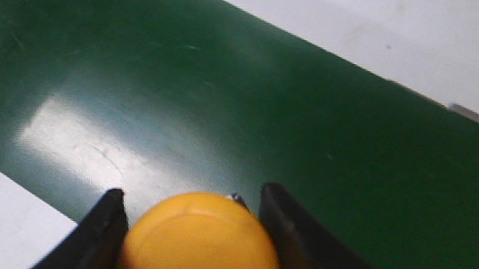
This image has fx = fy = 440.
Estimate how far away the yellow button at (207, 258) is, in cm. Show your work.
Physical span ≈ 3.4 cm
Edge pixels: (120, 258), (277, 258)
Span in the image = 277 − 120 = 157 px
Distance from the camera = focal length × physical span ÷ span in the image = 440 × 3.4 ÷ 157 = 9.5 cm
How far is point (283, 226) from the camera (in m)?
0.091
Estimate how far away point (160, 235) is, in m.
0.094
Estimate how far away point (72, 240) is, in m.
0.086
